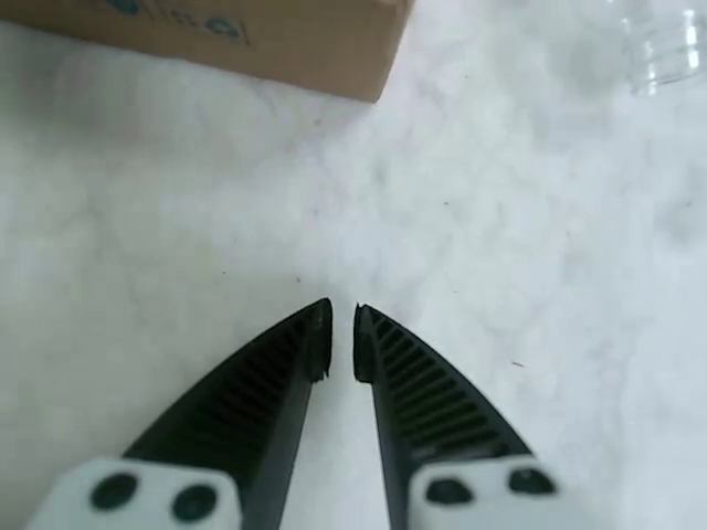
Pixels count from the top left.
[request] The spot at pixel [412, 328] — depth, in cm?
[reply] 15.2 cm
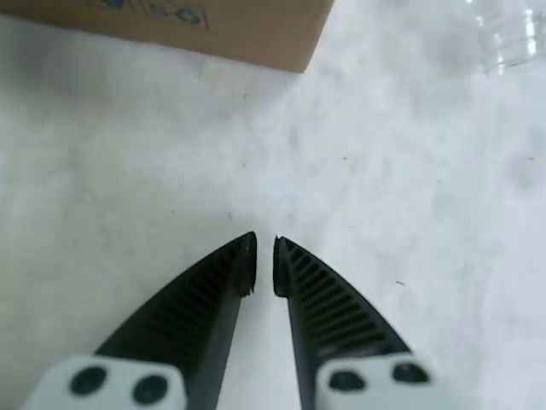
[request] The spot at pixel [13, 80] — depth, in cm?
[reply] 15.1 cm
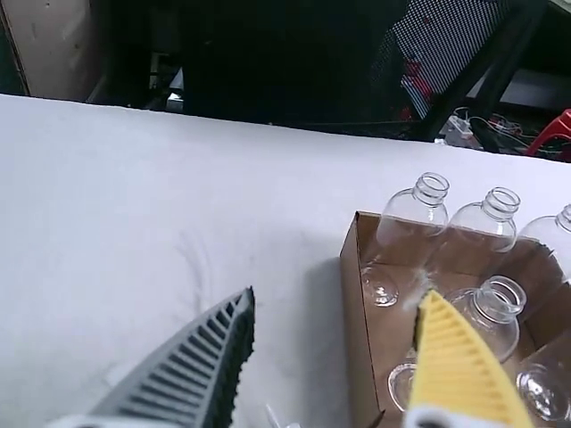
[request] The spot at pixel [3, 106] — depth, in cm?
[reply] 40.9 cm
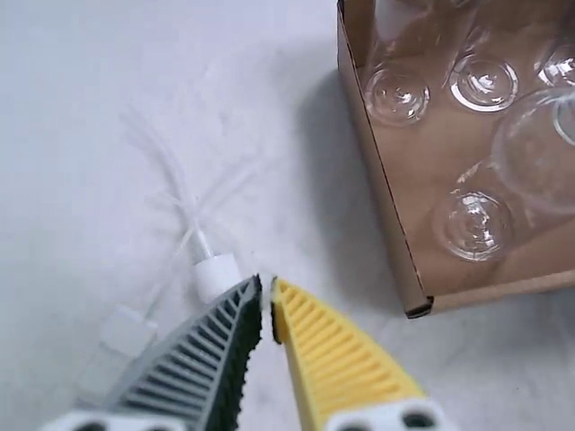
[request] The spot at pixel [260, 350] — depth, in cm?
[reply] 20.5 cm
